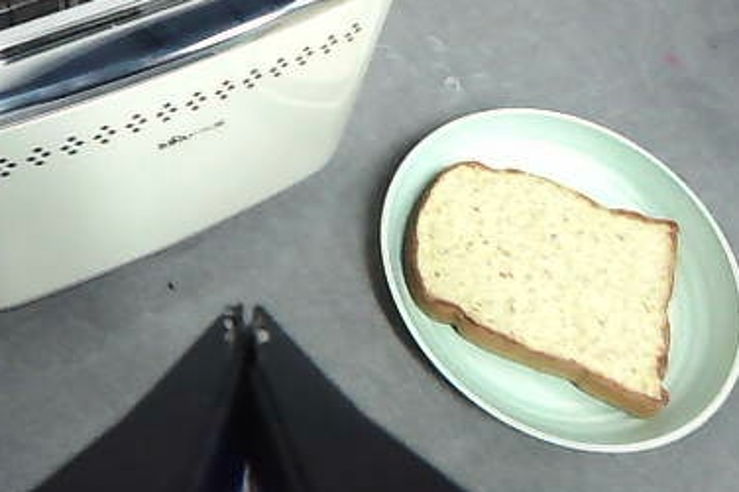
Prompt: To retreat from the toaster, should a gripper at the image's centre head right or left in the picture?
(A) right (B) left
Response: (A) right

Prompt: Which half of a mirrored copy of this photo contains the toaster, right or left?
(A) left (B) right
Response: (B) right

